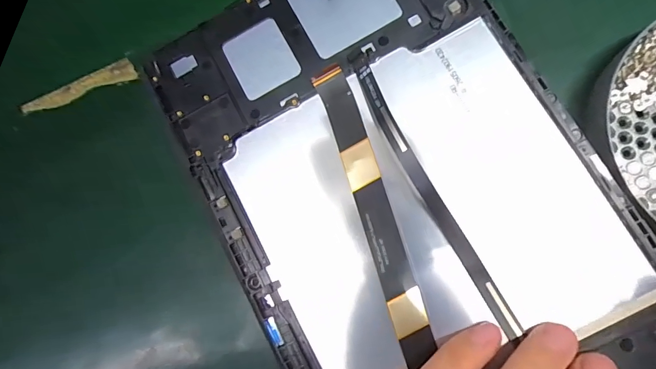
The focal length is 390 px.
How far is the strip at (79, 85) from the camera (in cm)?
21.8
